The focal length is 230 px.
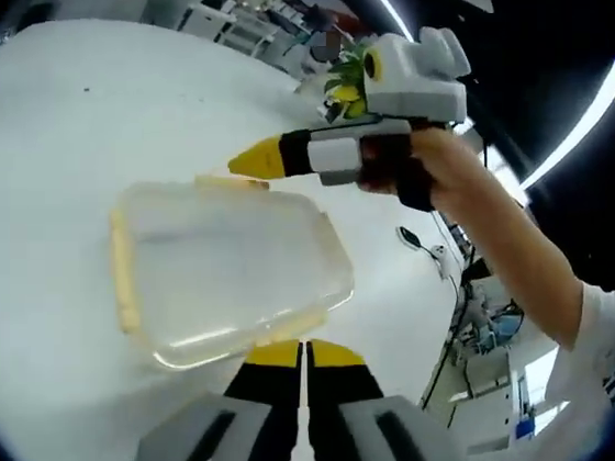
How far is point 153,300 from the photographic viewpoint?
0.14 m

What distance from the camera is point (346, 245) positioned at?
0.37 metres

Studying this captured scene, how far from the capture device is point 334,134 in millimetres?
132

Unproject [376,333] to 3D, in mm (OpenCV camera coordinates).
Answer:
(96, 143, 293)

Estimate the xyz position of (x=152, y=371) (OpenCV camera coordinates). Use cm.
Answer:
(-10.8, 9.8, 11.1)

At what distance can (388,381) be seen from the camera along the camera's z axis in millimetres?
251

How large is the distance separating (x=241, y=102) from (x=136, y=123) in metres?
0.26

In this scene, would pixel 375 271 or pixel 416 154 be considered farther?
pixel 375 271

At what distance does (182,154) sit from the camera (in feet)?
0.79

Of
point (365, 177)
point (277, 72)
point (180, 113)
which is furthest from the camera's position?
point (277, 72)

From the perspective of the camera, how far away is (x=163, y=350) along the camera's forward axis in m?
0.12

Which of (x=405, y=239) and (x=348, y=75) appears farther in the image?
(x=405, y=239)

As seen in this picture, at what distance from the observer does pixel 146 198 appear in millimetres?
178

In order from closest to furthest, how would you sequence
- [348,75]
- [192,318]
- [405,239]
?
1. [192,318]
2. [348,75]
3. [405,239]

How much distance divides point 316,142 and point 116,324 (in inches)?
7.21

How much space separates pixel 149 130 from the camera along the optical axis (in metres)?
0.22

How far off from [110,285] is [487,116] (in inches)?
221.03

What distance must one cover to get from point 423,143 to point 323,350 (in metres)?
0.14

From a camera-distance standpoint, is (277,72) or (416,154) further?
(277,72)

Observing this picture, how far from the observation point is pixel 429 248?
74.8 cm

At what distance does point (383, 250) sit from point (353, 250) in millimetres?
116

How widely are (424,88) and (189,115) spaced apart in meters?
0.32

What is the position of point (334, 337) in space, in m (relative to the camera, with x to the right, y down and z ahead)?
(0.030, 0.120, 0.241)
